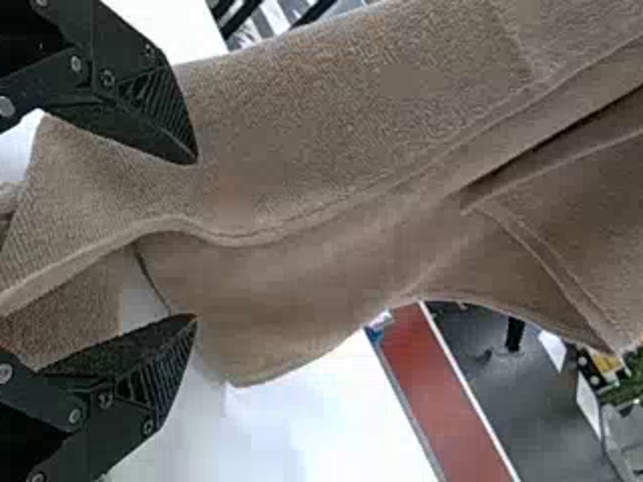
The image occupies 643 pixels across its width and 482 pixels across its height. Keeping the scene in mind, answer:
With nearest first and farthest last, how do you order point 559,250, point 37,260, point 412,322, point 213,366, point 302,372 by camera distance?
point 37,260 < point 559,250 < point 213,366 < point 302,372 < point 412,322

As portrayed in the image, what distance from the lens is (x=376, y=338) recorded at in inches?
86.46

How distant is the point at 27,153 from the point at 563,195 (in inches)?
12.45

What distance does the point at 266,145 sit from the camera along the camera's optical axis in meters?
0.204

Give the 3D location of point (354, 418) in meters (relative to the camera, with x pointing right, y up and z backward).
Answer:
(0.029, -0.154, -0.375)

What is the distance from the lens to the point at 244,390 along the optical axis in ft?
0.983

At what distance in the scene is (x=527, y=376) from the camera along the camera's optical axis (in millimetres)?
4233

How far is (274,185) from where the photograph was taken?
207 mm

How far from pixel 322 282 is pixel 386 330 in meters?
2.292

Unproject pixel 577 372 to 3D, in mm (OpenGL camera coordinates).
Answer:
(4169, -2148, -6733)

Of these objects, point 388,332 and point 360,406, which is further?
point 388,332

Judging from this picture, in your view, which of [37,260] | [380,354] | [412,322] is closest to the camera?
[37,260]

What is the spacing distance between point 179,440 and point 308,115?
189 millimetres

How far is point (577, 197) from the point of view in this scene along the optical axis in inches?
9.04

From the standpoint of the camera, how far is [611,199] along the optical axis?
0.221 meters

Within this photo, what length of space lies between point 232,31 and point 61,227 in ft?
7.688

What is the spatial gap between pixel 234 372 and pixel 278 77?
0.185 m

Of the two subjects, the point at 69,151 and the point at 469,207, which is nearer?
the point at 69,151

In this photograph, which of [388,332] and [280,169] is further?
[388,332]

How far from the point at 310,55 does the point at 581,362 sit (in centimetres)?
878.7

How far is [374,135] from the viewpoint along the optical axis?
19.8 centimetres

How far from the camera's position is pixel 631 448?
5.889 m

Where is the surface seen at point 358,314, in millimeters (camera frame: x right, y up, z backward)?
(24, -46, -273)
